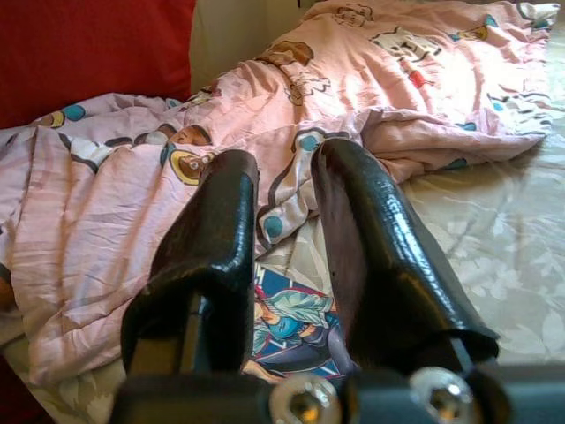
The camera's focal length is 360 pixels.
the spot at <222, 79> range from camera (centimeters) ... 78.6
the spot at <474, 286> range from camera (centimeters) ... 41.2
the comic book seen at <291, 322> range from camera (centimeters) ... 37.3
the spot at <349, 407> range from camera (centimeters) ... 5.4
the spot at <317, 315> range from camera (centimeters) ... 37.7
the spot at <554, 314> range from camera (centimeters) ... 38.4
